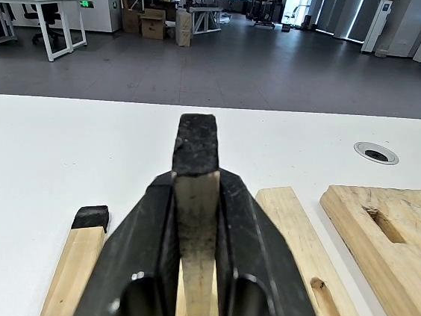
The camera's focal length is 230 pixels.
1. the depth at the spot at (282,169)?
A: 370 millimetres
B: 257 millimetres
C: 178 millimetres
B
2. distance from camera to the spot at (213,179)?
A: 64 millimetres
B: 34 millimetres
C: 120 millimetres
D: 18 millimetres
A
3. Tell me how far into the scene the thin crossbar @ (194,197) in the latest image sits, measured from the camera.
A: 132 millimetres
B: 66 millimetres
B
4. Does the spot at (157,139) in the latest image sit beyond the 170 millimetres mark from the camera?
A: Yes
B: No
A
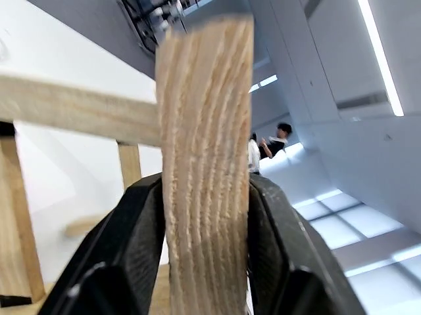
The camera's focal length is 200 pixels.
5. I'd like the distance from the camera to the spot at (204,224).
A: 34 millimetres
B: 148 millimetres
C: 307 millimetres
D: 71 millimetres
D
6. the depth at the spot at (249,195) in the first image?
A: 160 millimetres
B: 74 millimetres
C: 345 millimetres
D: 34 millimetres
B
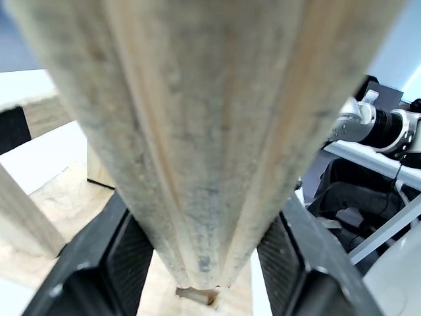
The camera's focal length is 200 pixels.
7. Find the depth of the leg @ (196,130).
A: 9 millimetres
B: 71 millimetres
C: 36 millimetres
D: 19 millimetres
C
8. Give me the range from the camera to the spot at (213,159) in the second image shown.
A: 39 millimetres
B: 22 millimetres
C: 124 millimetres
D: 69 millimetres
D
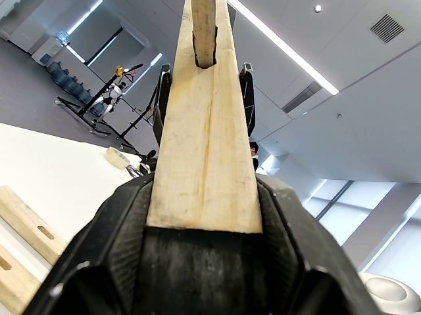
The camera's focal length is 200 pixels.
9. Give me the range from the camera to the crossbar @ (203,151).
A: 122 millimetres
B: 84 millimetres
B
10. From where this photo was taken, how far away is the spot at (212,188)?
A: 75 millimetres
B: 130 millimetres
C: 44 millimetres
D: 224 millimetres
A
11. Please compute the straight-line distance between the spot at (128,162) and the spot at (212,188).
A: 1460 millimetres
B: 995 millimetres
B
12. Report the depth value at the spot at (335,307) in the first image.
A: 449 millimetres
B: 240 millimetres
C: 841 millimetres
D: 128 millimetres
D
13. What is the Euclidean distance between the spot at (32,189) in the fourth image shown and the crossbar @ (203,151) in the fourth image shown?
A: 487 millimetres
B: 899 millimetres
A
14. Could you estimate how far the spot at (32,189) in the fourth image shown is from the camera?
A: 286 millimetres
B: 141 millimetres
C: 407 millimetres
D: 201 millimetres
C
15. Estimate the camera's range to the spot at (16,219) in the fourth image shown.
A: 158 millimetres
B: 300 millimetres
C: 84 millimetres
B
